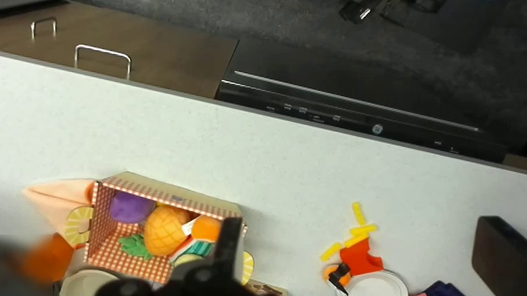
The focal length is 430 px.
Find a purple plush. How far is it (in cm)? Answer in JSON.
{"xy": [131, 207], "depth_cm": 77.9}
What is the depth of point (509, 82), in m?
1.637
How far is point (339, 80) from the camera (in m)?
1.107
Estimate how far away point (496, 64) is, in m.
1.605
